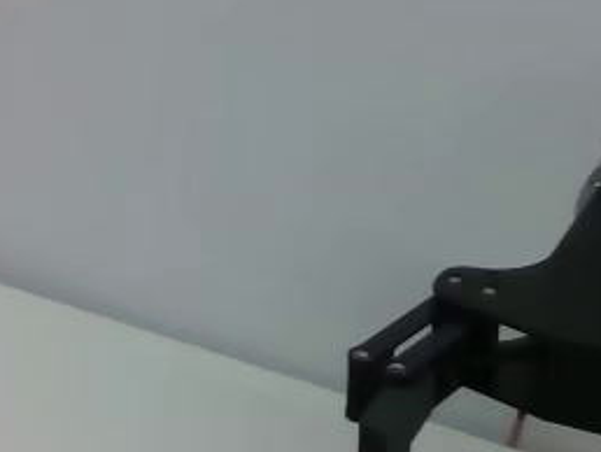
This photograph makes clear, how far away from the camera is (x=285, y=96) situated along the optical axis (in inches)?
33.36

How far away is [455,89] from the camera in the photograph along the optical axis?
2.713 ft

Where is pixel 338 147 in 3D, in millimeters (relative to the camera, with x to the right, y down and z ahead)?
(23, -46, 846)

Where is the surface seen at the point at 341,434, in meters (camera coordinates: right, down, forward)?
(0.023, 0.116, 0.786)

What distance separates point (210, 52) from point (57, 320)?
0.18 meters

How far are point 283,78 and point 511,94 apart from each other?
133mm

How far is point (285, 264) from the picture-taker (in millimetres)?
864

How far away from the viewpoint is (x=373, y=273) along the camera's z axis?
2.800ft

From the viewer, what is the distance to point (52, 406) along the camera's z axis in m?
0.71

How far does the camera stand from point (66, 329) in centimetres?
83.1

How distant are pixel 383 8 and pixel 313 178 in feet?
0.35

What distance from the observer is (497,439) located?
0.86m

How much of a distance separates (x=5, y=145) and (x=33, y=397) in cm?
22.7

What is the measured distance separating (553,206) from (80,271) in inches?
11.60

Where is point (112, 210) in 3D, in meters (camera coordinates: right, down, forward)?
(-0.117, -0.009, 0.881)

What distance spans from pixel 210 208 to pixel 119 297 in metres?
0.08

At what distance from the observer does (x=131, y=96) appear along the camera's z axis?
2.843 ft

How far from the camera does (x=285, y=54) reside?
843 millimetres
